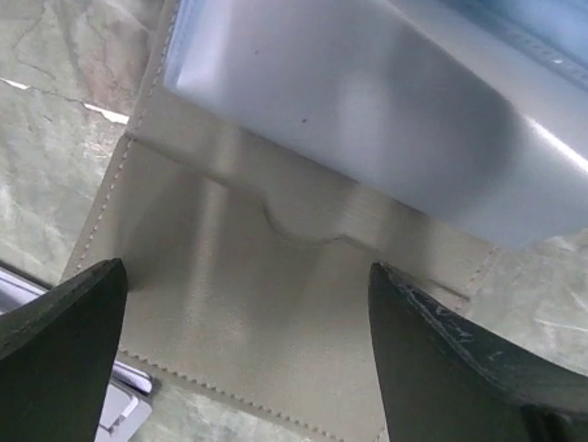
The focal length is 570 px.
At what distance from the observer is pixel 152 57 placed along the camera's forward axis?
14.1 cm

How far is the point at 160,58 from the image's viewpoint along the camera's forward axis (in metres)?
0.140

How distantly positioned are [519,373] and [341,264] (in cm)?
6.8

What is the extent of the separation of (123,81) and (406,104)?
76 millimetres

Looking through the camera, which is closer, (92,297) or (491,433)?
(491,433)

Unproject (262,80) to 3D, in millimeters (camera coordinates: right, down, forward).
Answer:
(-7, -30, 119)

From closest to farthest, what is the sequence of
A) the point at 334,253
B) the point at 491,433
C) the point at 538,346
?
the point at 491,433 → the point at 334,253 → the point at 538,346

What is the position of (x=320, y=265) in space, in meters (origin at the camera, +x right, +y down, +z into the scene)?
(0.006, 0.011, 0.146)

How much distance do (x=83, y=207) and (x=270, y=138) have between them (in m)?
0.068

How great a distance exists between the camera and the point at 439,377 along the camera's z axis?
0.298 feet

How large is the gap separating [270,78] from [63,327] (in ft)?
0.209

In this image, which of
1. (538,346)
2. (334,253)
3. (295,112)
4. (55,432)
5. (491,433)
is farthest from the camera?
(538,346)

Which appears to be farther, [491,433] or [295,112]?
[295,112]

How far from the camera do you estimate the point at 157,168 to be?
14.4 centimetres

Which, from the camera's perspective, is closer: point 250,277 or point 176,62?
point 176,62

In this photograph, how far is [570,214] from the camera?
4.55 inches

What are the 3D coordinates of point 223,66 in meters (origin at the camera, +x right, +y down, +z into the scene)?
(-0.015, -0.033, 0.119)

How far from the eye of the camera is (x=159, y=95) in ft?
0.465

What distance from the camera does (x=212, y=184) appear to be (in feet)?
0.471

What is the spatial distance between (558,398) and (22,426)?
7.7 cm

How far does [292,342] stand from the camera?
5.90 inches

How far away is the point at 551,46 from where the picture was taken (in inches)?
3.94

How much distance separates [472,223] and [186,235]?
70mm
